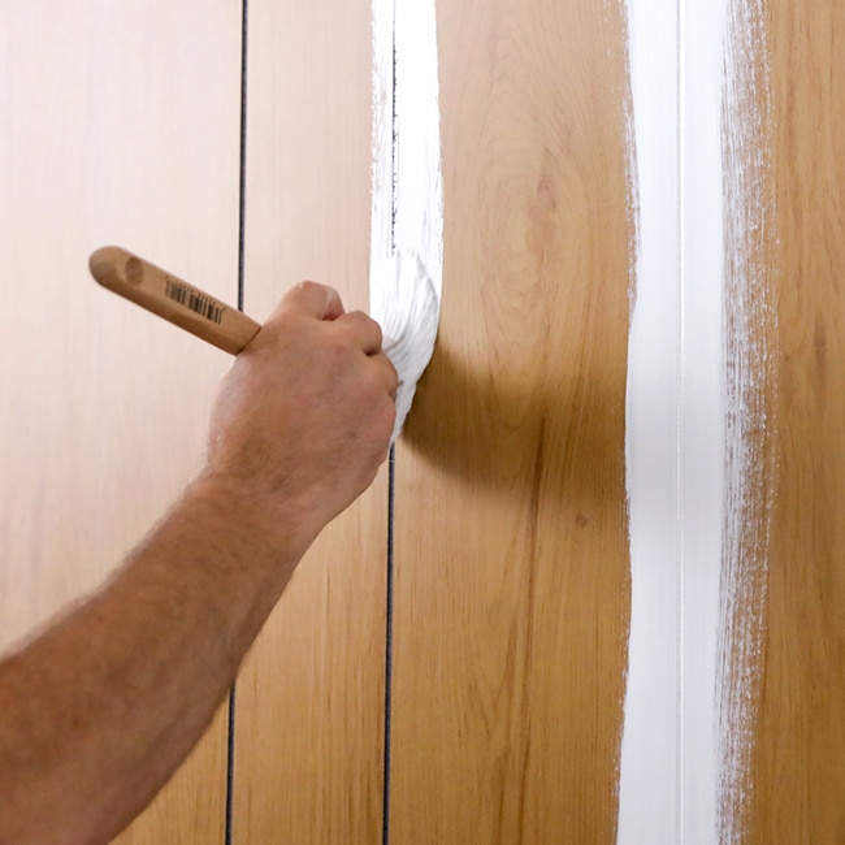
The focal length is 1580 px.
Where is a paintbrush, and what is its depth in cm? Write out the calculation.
Location: (242, 328)
Edge pixels: (91, 273), (432, 346)
Apparent size = sqrt((432 - 91)^2 + (346 - 273)^2) = 349 px
Physical size: about 18.0 cm
Distance = focal length * physical size / apparent size = 1580 * 18.0 / 349 = 81.5 cm
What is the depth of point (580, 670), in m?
0.92
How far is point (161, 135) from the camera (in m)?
1.10
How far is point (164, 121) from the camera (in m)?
1.10
